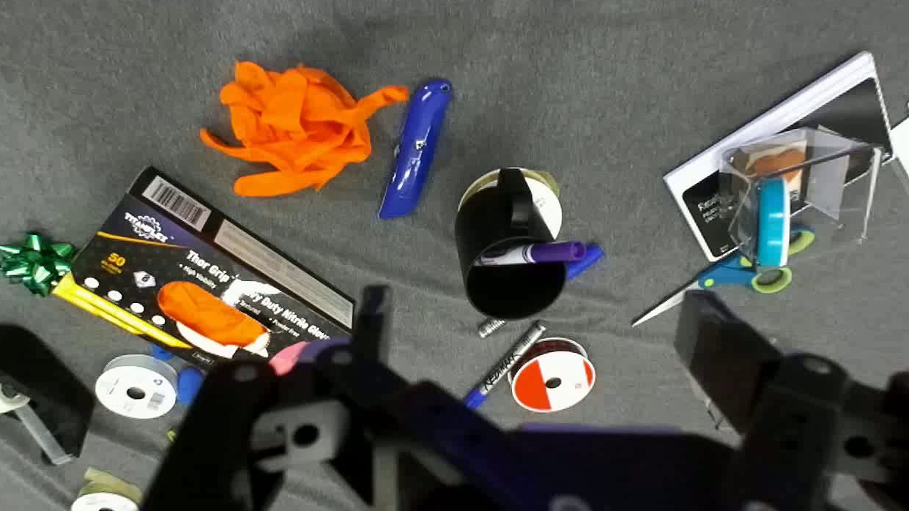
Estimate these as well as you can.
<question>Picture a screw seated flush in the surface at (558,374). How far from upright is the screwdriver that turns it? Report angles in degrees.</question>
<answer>11</answer>
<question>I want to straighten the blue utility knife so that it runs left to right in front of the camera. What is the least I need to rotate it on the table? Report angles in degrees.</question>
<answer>71</answer>
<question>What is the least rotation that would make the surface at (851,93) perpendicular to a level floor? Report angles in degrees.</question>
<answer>87</answer>
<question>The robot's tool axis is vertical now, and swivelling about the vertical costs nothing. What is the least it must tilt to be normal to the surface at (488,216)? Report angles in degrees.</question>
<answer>87</answer>
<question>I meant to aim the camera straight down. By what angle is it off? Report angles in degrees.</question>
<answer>34</answer>
